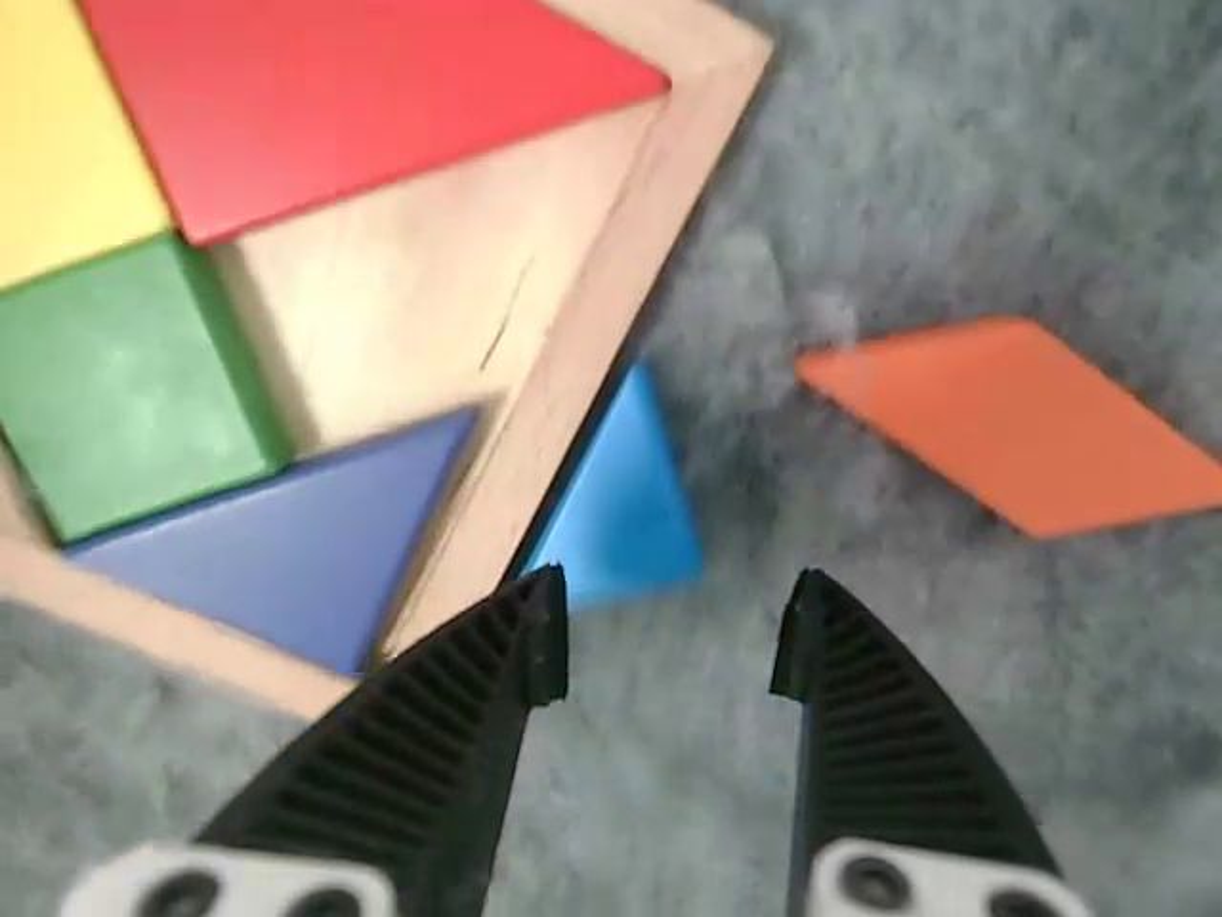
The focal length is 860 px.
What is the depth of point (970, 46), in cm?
12.4
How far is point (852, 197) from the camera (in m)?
0.129
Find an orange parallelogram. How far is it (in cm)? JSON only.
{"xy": [1007, 423], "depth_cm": 13.0}
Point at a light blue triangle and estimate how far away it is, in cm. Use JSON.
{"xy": [615, 512], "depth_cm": 13.4}
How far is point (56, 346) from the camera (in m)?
0.124
